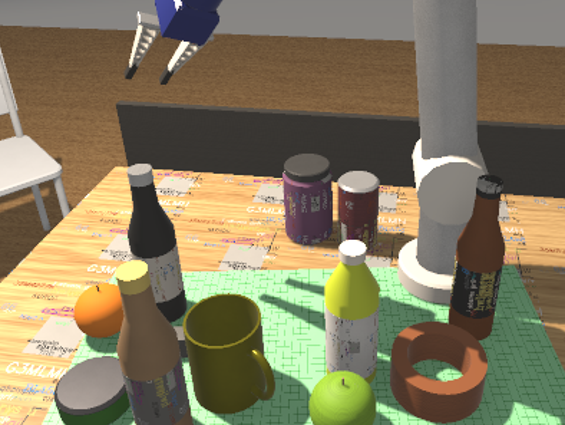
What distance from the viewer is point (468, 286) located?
2.402 feet

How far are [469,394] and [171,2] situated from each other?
55.4 cm

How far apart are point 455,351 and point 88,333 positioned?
477mm

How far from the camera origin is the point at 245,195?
1.12 metres

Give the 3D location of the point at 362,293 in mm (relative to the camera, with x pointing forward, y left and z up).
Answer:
(652, -90, -90)

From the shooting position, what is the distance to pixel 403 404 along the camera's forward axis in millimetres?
694

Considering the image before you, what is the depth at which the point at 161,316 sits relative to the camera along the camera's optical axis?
60.6cm

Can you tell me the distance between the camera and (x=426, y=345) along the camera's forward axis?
741mm

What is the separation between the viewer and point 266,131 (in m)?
1.20

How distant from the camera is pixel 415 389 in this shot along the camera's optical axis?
2.183 ft

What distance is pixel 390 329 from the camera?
2.638 ft

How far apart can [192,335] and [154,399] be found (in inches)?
4.20

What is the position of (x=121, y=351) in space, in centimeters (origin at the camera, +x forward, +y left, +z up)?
(60.4, 15.8, -13.6)

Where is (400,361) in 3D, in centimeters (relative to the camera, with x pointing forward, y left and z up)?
(69.4, -14.1, -17.5)

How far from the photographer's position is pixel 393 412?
69.3 centimetres
